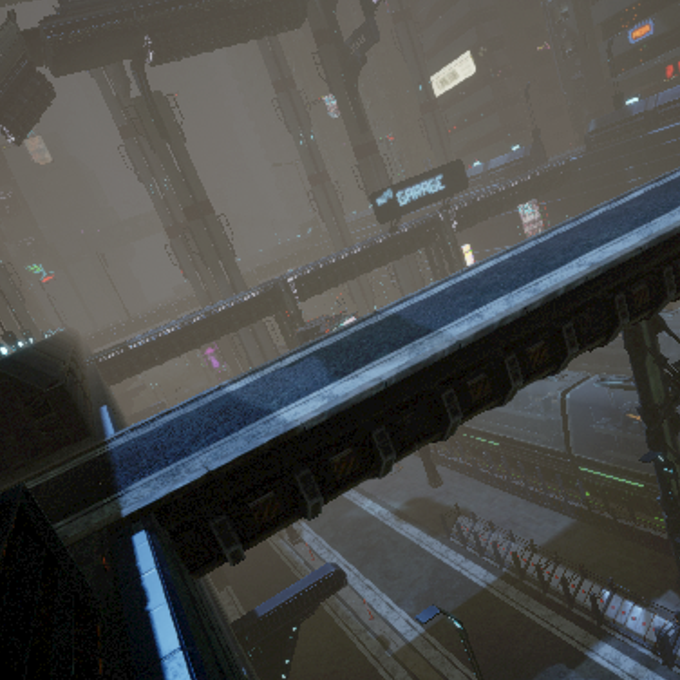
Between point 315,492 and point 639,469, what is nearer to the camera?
point 315,492

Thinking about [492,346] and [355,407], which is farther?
[492,346]

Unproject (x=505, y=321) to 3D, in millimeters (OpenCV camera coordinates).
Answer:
(2386, -215, 8321)

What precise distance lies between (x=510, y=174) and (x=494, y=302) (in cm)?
5024

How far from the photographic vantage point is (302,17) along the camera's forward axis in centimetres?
4576

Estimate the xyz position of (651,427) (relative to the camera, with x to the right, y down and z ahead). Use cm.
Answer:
(867, 250, 1551)

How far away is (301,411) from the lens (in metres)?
7.73

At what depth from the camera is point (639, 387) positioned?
604 inches

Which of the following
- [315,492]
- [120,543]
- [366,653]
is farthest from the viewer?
[366,653]

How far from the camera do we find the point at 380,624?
20709 millimetres

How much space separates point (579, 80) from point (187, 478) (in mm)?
62809

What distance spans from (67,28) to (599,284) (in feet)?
128

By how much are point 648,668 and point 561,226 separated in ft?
40.5

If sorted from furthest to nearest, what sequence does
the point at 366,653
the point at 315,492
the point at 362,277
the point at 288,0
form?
the point at 362,277 → the point at 288,0 → the point at 366,653 → the point at 315,492

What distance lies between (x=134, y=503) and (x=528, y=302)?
6009 millimetres

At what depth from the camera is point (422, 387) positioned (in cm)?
887

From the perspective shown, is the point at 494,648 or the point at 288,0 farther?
the point at 288,0

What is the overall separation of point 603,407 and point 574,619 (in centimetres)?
951

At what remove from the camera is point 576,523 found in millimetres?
22195

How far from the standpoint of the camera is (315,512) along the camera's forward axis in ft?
28.2

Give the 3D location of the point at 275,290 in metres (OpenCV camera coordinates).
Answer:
(-4.12, -2.93, 38.94)

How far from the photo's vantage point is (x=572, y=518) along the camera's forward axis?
22.6 meters

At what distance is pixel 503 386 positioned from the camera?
9.85 m
